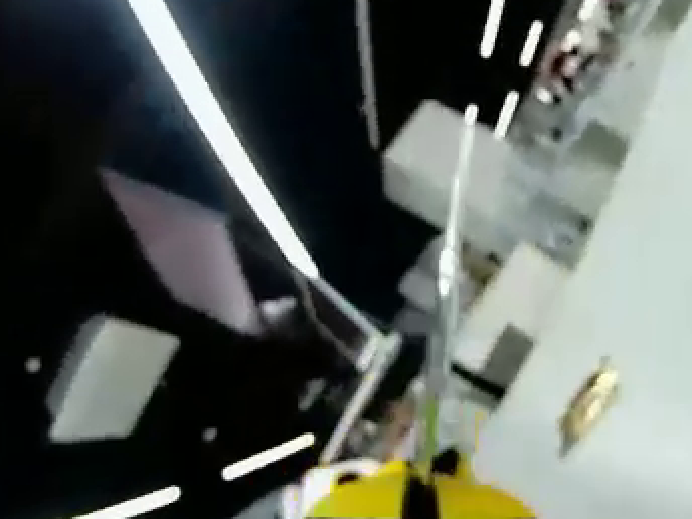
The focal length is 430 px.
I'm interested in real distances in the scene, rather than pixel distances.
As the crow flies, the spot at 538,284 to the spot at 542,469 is 1.79 meters.
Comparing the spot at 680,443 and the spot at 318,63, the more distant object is the spot at 318,63.
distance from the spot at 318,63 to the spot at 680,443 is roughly 3.36 meters
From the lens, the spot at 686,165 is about 0.30 meters away.
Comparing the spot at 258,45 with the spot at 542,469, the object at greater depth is the spot at 258,45.
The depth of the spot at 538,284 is 1.88 meters.
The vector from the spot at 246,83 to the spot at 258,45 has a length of 0.27 meters.
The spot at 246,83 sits 2.64 meters from the camera.
